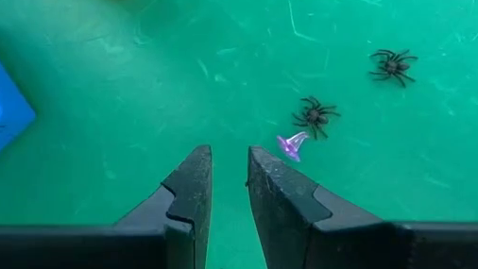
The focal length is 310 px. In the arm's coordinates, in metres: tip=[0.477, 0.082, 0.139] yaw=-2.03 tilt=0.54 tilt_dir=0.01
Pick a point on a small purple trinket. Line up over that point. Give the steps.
Small purple trinket: pixel (289, 144)
Spot straight below the gripper: (266, 154)
Gap right in the image: about 0.017 m
Gap up in the image: about 0.008 m
Image right, in the arm's axes = (cos(yaw), sin(yaw)) = (cos(-2.03), sin(-2.03)) = (-0.443, -0.896)
Image up, in the arm's axes = (-sin(yaw), cos(yaw)) = (0.896, -0.443)
Move = gap right * image right + gap up * image up = 0.017 * (-0.443, -0.896) + 0.008 * (0.896, -0.443) = (0.000, -0.019) m
Goal = tip + move = (0.477, 0.082) + (0.000, -0.019) = (0.477, 0.063) m
Length of the move = sqrt(0.000^2 + (-0.019)^2) = 0.019 m
Lined up before moving (within 0.02 m)? 0.019 < 0.02, so yes
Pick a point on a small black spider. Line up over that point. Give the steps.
Small black spider: pixel (392, 66)
Spot straight below the gripper: (266, 154)
Gap right in the image: about 0.094 m
Gap up in the image: about 0.065 m
Image right, in the arm's axes = (cos(yaw), sin(yaw)) = (cos(-2.03), sin(-2.03)) = (-0.443, -0.896)
Image up, in the arm's axes = (-sin(yaw), cos(yaw)) = (0.896, -0.443)
Move = gap right * image right + gap up * image up = 0.094 * (-0.443, -0.896) + 0.065 * (0.896, -0.443) = (0.017, -0.113) m
Goal = tip + move = (0.477, 0.082) + (0.017, -0.113) = (0.494, -0.031) m
Length of the move = sqrt(0.017^2 + (-0.113)^2) = 0.114 m
Lined up before moving (within 0.02 m)? 0.114 >= 0.02, so no
